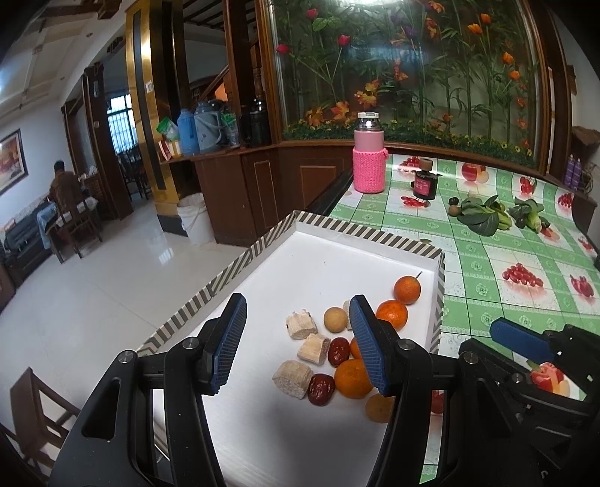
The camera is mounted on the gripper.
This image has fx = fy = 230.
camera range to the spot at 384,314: 0.20 m
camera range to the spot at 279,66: 1.13 m
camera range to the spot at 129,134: 3.21 m
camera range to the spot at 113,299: 1.34 m
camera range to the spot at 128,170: 3.11 m
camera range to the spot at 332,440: 0.13 m
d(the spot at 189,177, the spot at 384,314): 2.07 m
